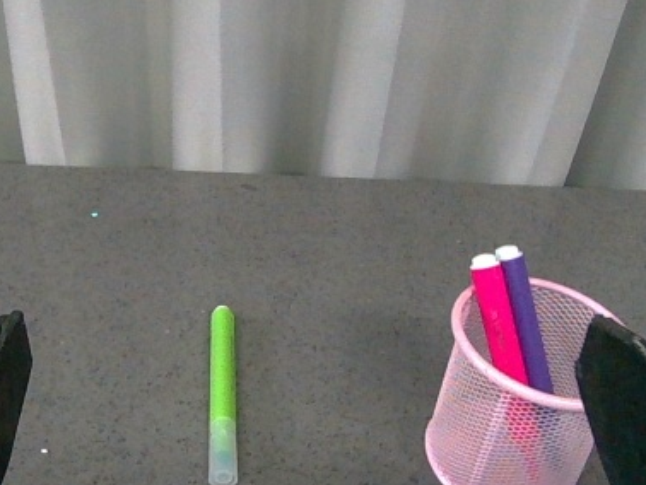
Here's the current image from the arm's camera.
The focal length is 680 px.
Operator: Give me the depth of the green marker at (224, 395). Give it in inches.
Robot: 16.4
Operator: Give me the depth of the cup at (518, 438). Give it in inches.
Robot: 13.6
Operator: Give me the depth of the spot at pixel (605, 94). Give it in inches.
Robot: 27.1
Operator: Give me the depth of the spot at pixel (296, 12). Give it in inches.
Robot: 23.9
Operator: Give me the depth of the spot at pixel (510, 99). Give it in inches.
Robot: 26.2
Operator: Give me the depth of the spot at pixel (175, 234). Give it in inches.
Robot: 22.2
